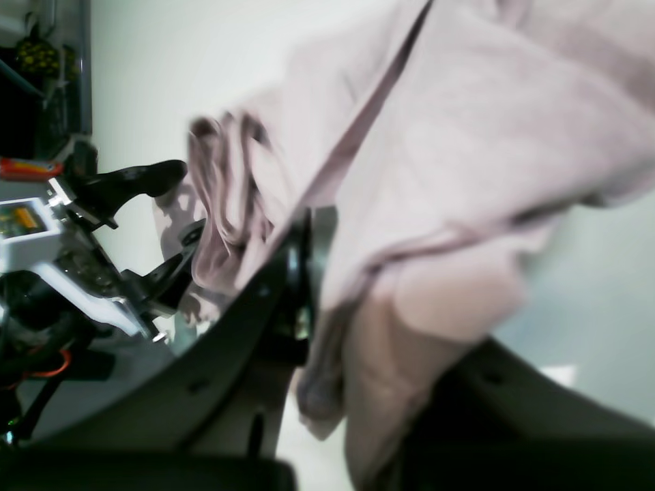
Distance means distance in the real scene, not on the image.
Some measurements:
What is the distance between the point at (x=132, y=64) and the point at (x=550, y=299), measured point to point? Tell me briefly.
Somewhere around 509mm.

Please compute the straight-line distance between the point at (x=361, y=21) and the point at (x=597, y=262). Tell me briefly.
approx 183mm

Tell me the distance between the camera and the point at (x=597, y=262). Answer in a sentence.
The depth is 150mm.

